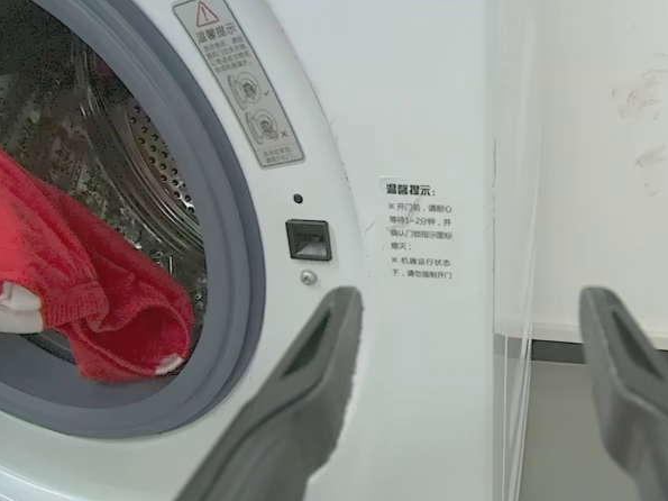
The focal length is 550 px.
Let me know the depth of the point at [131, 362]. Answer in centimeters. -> 41.9 cm
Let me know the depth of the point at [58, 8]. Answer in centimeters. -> 30.0 cm
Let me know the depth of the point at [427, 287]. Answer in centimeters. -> 26.4 cm
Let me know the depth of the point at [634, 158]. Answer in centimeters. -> 74.5 cm
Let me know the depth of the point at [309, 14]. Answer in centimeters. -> 23.3 cm
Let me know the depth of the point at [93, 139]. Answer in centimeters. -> 79.5 cm
